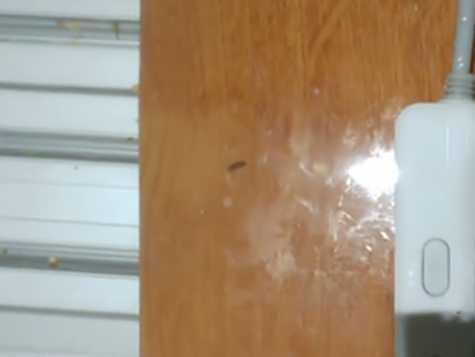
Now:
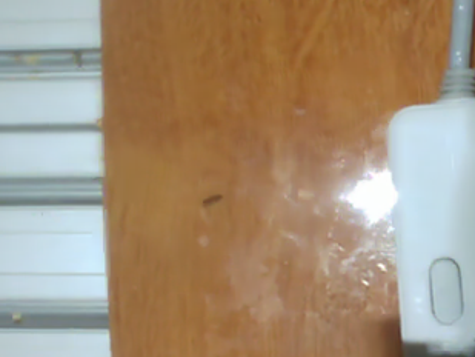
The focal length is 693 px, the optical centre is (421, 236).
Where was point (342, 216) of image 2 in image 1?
[351, 188]
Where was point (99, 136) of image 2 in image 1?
[134, 101]
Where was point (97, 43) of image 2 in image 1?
[136, 16]
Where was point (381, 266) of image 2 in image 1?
[384, 235]
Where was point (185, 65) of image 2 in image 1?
[215, 43]
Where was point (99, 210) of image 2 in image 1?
[132, 168]
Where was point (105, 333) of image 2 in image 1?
[134, 279]
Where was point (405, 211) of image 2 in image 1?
[404, 196]
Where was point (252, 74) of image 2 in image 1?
[276, 55]
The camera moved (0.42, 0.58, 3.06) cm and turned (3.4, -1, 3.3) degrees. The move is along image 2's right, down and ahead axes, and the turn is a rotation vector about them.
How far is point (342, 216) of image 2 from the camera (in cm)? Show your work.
In image 1: (351, 188)
Lens distortion: small
With the camera's turn undone = (351, 188) rotated by (-3.4, 1, -3.3) degrees = (362, 233)
Parallax in x = 362 - 342 = 20 px
Pixels from centre = 362 - 421 = -59 px
Depth = (focal length · move right - pixels from centre · move ahead) / parallax = (693 · 0.42 - (-59) · 3.06) / 20 = (291.06 - (-180.54)) / 20 = 471.6 / 20 = 23.6 cm
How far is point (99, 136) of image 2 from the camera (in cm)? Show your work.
In image 1: (134, 101)
Lens distortion: small
With the camera's turn undone = (134, 101) rotated by (-3.4, 1, -3.3) degrees = (145, 160)
Parallax in x = 145 - 99 = 46 px
Pixels from centre = 145 - 421 = -276 px
Depth = (focal length · move right - pixels from centre · move ahead) / parallax = (693 · 0.42 - (-276) · 3.06) / 46 = (291.06 - (-844.56)) / 46 = 1135.62 / 46 = 24.7 cm
